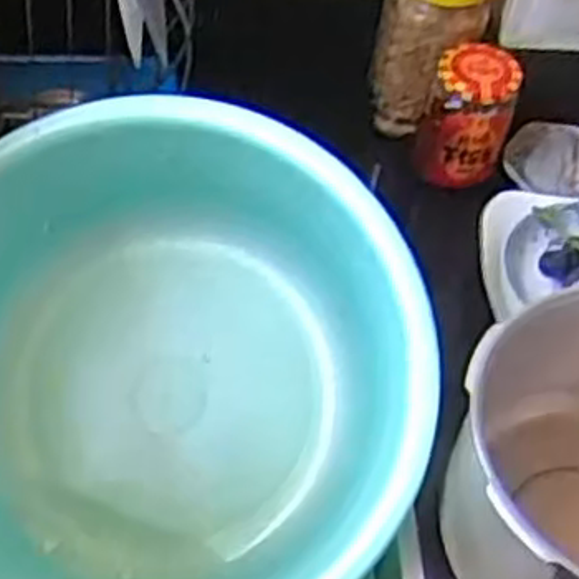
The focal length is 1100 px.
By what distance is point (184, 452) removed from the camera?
2.740ft

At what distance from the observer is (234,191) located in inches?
31.55

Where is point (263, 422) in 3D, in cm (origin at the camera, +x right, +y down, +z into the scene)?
(-2.0, 10.2, 84.1)

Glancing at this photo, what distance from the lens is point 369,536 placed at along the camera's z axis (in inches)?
27.07

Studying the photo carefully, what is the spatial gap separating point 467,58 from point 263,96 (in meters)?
0.218

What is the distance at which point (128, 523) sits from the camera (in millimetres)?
813

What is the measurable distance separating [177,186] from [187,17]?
158 millimetres

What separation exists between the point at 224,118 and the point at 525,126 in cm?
32.2

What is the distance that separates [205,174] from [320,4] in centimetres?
25.1

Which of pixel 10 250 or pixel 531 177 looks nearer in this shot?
pixel 10 250

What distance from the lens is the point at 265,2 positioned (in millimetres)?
955

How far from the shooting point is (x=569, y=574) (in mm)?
577

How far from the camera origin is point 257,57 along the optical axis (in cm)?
99.5

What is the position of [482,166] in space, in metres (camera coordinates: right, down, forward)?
(0.159, -0.102, 0.923)

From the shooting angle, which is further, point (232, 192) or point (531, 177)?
point (531, 177)

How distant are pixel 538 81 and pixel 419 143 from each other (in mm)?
112

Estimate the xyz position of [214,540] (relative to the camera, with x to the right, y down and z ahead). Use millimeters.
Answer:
(-55, 185, 806)

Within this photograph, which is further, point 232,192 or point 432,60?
point 432,60

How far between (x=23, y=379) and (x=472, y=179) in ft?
1.326

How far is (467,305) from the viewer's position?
1.042 meters

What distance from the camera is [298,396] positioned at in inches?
33.10
